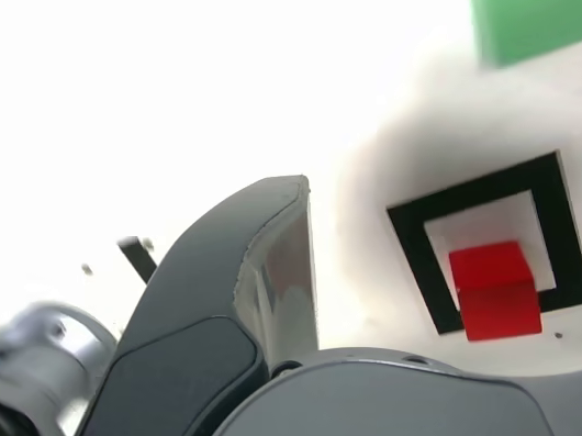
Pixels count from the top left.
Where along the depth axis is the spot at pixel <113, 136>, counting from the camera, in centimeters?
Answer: About 27.8 cm.
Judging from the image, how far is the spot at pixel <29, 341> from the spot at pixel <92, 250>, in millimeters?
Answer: roughly 102 mm
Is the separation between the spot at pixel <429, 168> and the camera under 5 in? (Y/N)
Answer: N
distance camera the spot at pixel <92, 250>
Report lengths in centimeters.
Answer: 32.7 cm or so.
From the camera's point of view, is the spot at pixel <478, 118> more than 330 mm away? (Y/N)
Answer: N
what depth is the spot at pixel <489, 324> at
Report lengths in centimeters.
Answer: Estimated at 23.2 cm.
